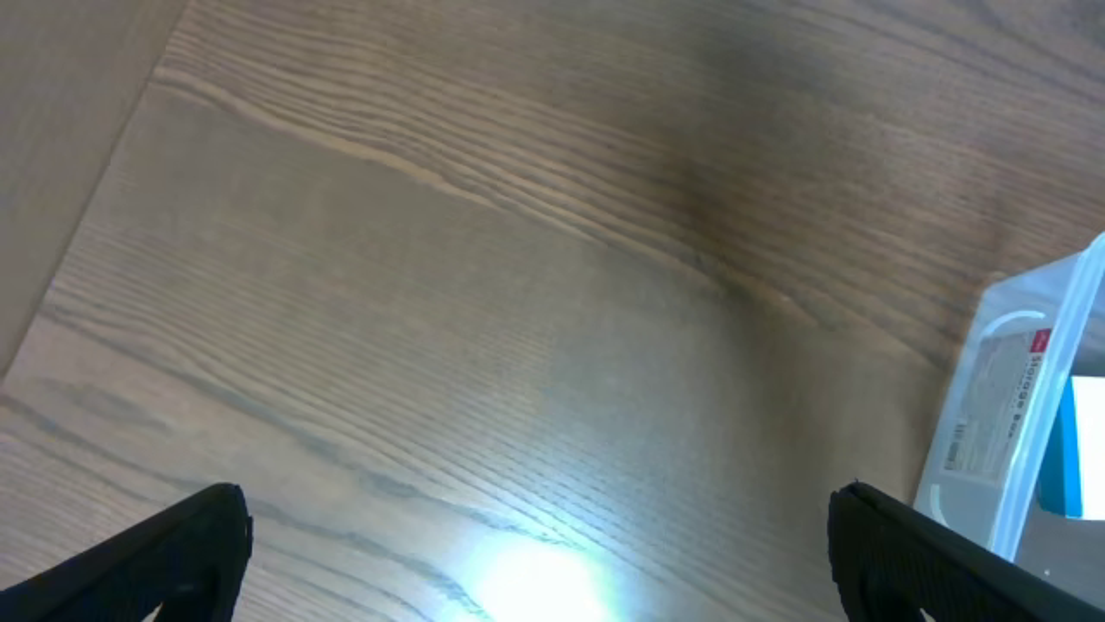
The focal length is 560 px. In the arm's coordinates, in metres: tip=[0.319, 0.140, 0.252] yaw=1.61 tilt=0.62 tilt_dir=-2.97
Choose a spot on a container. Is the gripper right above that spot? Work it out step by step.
Container: pixel (1033, 344)
Going straight down, the gripper lands at: (591, 429)
Error right in the picture ≈ 0.231 m
Error up in the picture ≈ 0.048 m
Picture right, in the arm's axes = (cos(yaw), sin(yaw)) = (cos(1.61), sin(1.61)) = (-0.039, 0.999)
Picture up, in the arm's axes = (-sin(yaw), cos(yaw)) = (-0.999, -0.039)
Move = error right × picture right + error up × picture up = 0.231 × (-0.039, 0.999) + 0.048 × (-0.999, -0.039) = (-0.057, 0.229) m
Target = tip + move = (0.319, 0.140) + (-0.057, 0.229) = (0.262, 0.369) m
Distance to move = √((-0.057)² + 0.229²) = 0.236 m
Lined up (within 0.02 m)? 0.236 ≥ 0.02, so no
